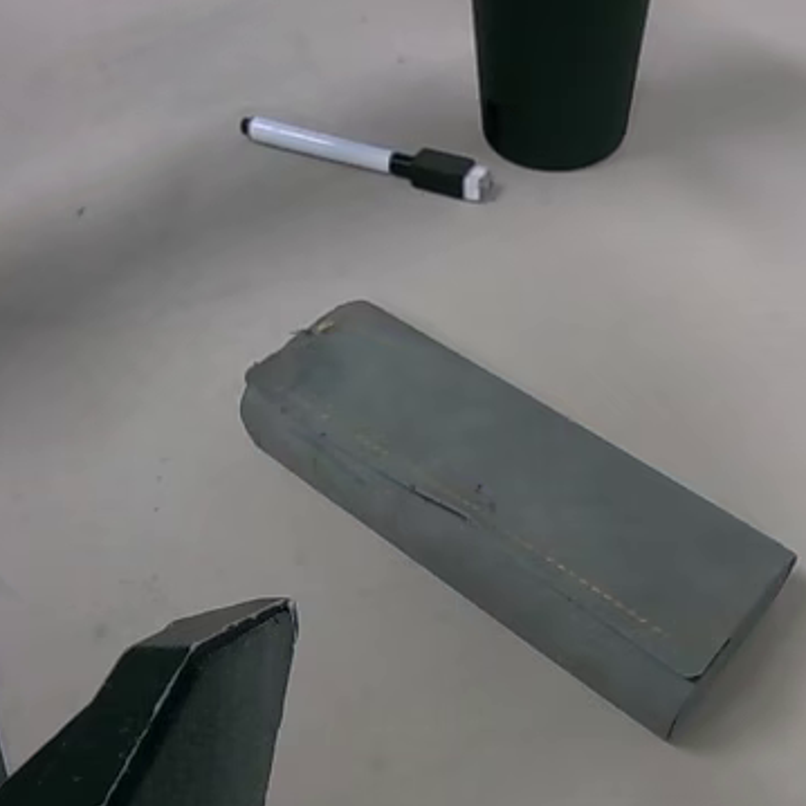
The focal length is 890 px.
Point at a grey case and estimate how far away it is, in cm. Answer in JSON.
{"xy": [602, 562], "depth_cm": 22.0}
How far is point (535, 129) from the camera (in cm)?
33.2
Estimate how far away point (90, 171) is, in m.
0.36
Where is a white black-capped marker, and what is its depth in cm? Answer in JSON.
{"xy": [438, 171], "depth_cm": 33.4}
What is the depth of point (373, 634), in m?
0.24
